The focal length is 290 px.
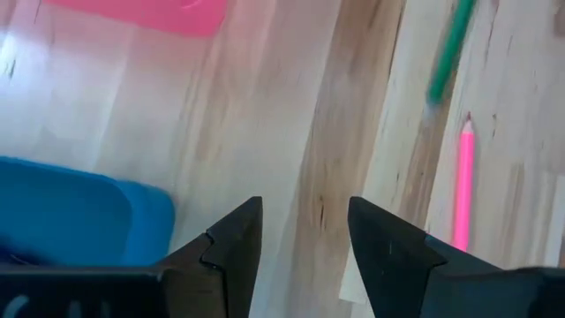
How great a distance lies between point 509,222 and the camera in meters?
0.186

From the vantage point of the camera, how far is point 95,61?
0.198m

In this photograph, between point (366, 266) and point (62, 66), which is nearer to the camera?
point (366, 266)

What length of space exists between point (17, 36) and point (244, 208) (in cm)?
22.9

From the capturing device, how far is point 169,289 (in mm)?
36

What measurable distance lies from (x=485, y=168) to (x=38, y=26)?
0.324 meters

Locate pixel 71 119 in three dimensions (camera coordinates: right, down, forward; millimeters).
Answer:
(-147, -29, 195)

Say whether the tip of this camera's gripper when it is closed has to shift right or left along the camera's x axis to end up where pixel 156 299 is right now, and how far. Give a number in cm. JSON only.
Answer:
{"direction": "left", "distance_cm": 2.6}

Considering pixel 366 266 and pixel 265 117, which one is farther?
pixel 265 117

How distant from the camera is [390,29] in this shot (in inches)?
7.79

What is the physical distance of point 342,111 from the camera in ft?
0.636

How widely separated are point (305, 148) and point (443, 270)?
0.458 feet

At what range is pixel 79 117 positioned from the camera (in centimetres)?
19.5

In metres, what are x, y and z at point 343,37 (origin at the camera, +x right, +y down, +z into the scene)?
(0.041, -0.086, 0.198)

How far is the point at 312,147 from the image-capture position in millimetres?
192

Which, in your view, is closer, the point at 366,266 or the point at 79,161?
the point at 366,266

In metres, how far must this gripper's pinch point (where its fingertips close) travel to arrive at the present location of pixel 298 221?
0.081

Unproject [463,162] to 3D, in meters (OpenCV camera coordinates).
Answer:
(0.119, 0.001, 0.188)

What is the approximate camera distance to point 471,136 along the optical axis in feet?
0.622

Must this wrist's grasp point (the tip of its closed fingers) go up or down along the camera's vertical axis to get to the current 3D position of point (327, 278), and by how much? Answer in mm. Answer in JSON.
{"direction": "down", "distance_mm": 57}

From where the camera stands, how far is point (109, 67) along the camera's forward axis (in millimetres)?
198

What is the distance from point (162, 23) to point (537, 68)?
26.0cm

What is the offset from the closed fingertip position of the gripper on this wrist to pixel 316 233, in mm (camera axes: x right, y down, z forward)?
(11, 28, 78)

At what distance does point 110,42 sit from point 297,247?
0.630ft

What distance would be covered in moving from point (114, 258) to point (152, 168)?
6.4cm
